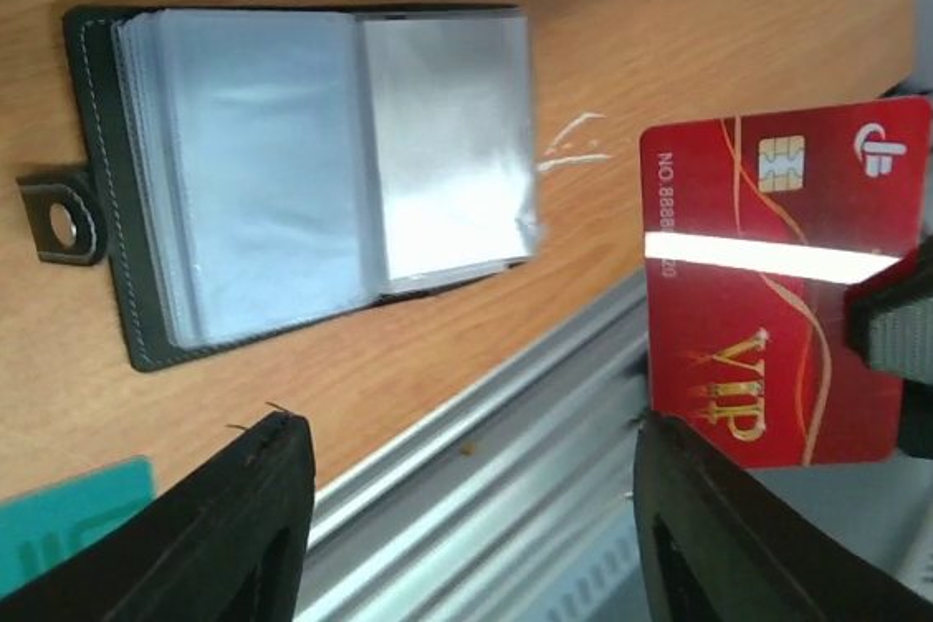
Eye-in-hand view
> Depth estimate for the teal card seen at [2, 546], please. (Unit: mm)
178 millimetres
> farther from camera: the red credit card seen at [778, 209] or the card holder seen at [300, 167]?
The card holder
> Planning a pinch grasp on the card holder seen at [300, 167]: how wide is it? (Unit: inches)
3.9 inches
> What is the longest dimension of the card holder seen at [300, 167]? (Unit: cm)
16.0 centimetres
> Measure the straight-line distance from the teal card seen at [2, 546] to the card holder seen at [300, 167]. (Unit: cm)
13.3 centimetres
